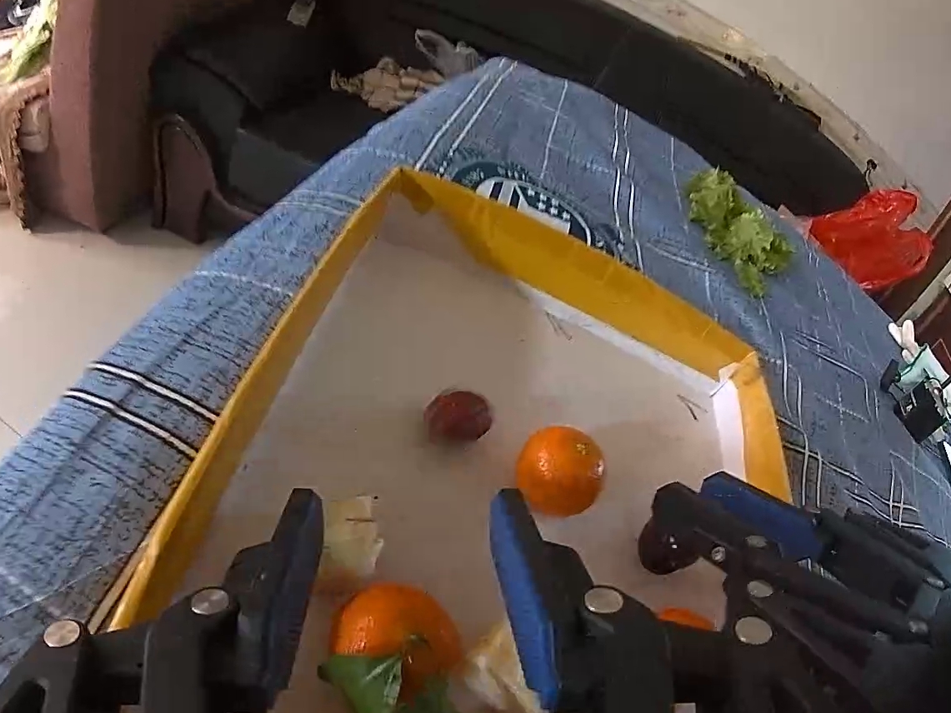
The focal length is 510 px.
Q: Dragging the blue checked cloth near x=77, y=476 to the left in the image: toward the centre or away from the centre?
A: Away from the centre.
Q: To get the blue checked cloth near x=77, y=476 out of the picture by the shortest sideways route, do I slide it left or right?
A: Left.
